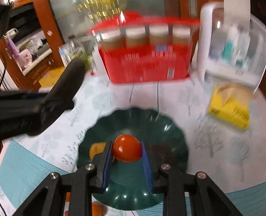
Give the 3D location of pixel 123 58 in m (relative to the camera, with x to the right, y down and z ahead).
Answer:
(-0.027, -0.143, 0.326)

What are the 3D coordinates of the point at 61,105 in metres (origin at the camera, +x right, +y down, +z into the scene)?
(-0.075, -0.003, 0.111)

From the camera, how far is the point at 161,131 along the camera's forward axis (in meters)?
0.27

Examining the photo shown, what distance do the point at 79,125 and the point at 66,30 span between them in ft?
1.68

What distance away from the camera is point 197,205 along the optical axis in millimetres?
46

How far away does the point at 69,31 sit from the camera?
0.47 meters

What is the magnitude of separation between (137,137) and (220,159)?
20.6 centimetres

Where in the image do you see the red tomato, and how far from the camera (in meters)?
[126,147], 0.103 meters

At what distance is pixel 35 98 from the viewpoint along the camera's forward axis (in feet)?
0.40

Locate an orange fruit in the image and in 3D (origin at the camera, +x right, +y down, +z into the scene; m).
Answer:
(97, 210), at (-0.062, 0.187, 0.156)

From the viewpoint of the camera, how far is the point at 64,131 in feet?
1.03

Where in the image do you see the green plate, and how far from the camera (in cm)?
(170,134), 25.6 cm

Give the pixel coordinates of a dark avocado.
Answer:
(161, 150)

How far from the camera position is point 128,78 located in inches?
15.55

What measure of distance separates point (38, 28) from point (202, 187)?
2449 mm

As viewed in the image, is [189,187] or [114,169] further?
[114,169]

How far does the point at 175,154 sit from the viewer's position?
0.22 meters

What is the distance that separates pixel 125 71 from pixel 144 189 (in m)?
0.33

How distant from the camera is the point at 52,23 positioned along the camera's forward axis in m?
0.41

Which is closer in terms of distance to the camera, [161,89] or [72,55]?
[161,89]

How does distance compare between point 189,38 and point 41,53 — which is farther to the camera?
point 41,53
